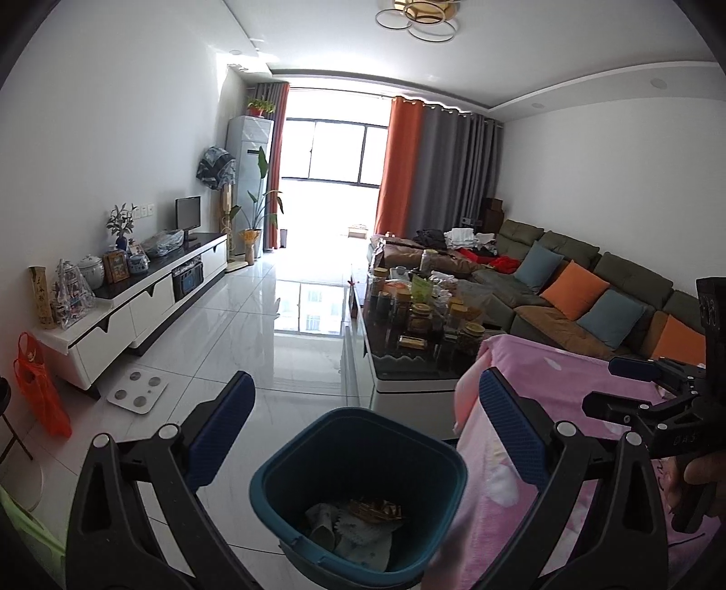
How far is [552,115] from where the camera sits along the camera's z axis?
2122mm

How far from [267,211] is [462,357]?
3.088m

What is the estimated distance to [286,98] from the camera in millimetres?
2844

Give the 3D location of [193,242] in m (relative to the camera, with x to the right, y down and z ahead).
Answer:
(-1.514, -0.435, 2.068)

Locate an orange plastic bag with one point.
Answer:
(39, 386)

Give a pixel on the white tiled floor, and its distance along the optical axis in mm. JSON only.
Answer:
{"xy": [254, 336], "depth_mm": 1691}

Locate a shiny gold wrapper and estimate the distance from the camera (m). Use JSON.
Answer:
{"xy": [375, 511], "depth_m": 0.290}

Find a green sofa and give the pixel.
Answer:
(634, 280)

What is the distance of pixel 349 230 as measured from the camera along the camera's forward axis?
13.522 feet

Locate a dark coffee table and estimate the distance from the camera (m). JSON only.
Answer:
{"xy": [418, 377], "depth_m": 0.844}

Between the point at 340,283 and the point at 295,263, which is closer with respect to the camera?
the point at 340,283

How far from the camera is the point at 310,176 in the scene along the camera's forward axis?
12.304 ft

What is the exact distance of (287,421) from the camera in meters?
1.083

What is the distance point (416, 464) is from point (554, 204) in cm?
295.6

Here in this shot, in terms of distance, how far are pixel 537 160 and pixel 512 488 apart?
11.284 feet

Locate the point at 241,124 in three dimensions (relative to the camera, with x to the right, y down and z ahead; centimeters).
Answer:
(-143.4, -192.1, 253.2)

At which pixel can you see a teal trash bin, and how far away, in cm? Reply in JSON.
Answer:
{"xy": [359, 495], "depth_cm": 32.4}

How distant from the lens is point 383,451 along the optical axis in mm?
318

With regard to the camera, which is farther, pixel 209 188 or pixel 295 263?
pixel 295 263

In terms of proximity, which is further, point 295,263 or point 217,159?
point 295,263

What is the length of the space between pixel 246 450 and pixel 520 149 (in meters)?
3.958

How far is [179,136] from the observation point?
1.730 m

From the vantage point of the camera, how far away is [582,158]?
181.0 cm
